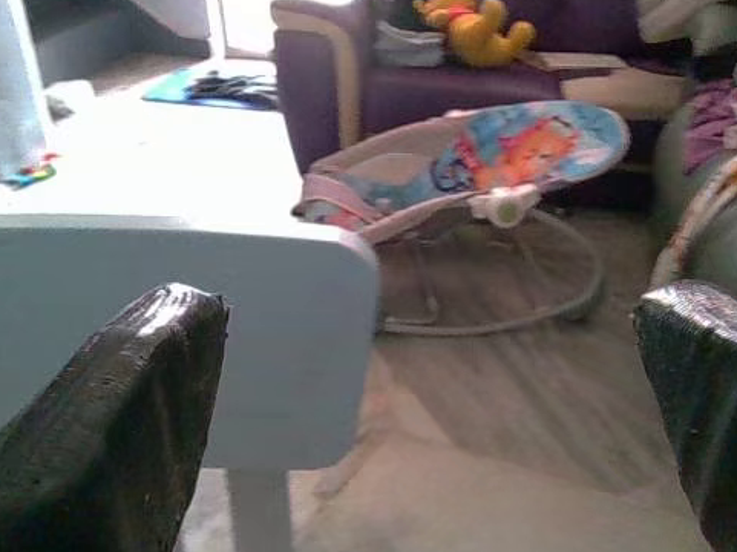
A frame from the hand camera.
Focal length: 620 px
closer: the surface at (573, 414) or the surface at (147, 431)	The surface at (147, 431)
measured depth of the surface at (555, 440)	105.1 cm
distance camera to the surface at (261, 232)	40.3 cm
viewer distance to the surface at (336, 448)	47.0 cm
